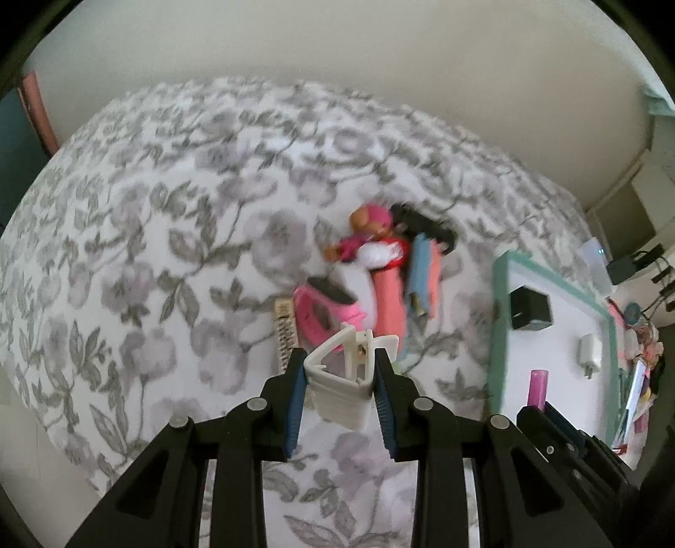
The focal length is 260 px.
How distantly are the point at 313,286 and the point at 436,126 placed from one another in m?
0.399

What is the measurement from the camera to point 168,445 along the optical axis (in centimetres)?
5.4

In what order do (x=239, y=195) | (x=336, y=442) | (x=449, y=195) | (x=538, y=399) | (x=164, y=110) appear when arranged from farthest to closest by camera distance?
1. (x=164, y=110)
2. (x=449, y=195)
3. (x=239, y=195)
4. (x=336, y=442)
5. (x=538, y=399)

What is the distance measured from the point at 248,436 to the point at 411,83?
56.7 centimetres

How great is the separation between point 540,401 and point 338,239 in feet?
0.731

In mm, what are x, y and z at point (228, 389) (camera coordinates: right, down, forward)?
(-84, 78, 181)

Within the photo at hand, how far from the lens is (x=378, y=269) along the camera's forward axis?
0.201 m

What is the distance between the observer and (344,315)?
16.5 centimetres

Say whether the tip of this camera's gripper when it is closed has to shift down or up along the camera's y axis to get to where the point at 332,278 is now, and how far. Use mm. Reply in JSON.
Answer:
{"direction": "up", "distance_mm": 42}

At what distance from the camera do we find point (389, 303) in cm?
19.3

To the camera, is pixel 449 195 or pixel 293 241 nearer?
pixel 293 241

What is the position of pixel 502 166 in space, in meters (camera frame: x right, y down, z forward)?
(0.302, -0.225, 0.361)

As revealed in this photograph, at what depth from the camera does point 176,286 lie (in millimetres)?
206

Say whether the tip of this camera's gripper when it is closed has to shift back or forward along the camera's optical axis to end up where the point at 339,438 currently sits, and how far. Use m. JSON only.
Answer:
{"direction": "forward", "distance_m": 0.047}

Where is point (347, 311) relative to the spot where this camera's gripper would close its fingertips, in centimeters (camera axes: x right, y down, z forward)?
(0.7, -2.1, 3.5)

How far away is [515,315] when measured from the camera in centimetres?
22.9

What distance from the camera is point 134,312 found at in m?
0.189

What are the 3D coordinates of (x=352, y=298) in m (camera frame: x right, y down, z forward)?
(0.010, 0.006, 0.172)

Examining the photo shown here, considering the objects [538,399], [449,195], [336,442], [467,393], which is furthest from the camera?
[449,195]

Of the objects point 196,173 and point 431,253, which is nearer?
point 431,253

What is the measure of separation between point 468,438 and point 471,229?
0.908 feet

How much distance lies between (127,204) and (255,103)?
0.868ft

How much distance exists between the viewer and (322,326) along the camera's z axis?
0.178m

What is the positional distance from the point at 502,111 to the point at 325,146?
15.75 inches

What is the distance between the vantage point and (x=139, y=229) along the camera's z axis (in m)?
0.222

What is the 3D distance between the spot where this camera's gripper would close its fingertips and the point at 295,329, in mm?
65
